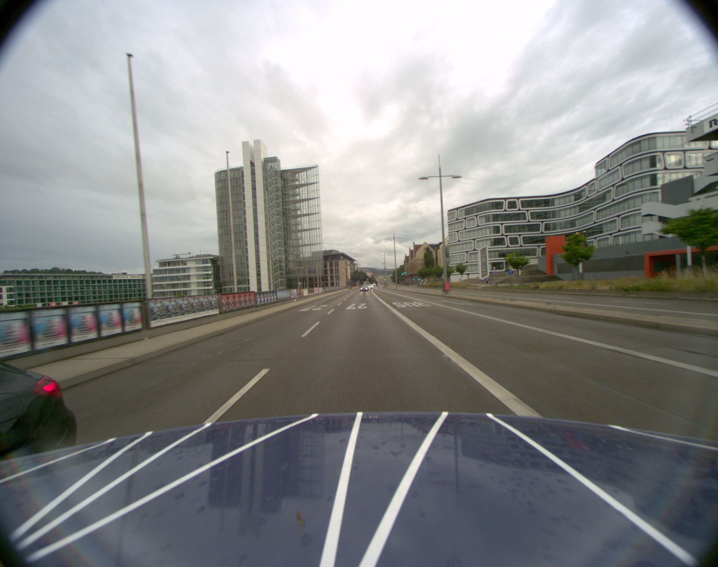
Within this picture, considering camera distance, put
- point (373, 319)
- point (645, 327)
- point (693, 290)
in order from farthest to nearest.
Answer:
point (693, 290) > point (373, 319) > point (645, 327)

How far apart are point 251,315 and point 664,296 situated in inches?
1015

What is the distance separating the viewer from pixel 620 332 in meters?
6.92

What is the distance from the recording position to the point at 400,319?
1067cm

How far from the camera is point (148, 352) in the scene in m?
6.44

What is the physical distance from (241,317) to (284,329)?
4834 mm

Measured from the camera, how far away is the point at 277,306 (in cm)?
1923

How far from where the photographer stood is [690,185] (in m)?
34.4

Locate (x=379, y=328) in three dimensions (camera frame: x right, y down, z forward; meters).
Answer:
(0.69, 1.49, 8.94)

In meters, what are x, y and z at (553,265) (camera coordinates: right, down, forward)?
(41.03, -4.37, 53.47)

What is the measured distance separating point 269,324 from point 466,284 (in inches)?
1878

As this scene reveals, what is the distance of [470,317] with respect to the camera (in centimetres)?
1066

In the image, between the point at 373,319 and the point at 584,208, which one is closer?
the point at 373,319

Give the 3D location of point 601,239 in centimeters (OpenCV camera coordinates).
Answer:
(5811, -1115, 6075)

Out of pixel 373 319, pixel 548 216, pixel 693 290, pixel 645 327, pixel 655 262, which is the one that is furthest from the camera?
pixel 548 216

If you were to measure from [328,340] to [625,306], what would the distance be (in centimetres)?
1532

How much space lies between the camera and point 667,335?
638 cm

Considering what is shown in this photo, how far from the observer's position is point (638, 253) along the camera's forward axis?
123 ft

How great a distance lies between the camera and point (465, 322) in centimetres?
958

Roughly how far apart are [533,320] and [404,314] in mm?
5249

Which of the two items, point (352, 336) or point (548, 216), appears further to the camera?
point (548, 216)

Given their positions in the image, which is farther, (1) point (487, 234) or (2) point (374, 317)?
(1) point (487, 234)

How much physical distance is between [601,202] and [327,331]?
80485 mm
